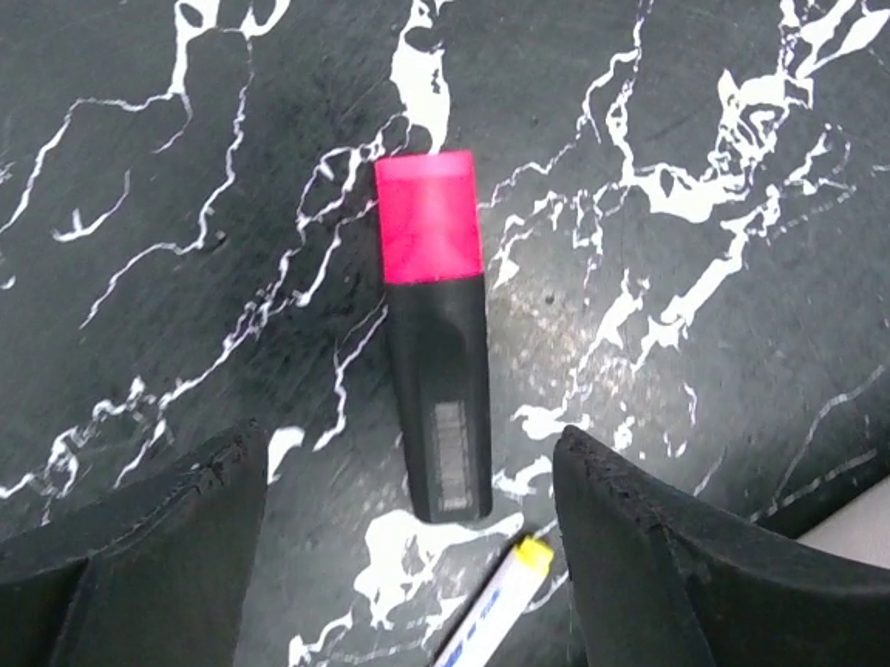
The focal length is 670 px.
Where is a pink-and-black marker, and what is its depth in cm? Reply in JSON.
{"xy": [422, 182], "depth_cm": 17.2}
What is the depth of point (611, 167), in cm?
19.0
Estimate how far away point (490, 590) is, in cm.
20.9
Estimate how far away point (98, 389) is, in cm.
19.4
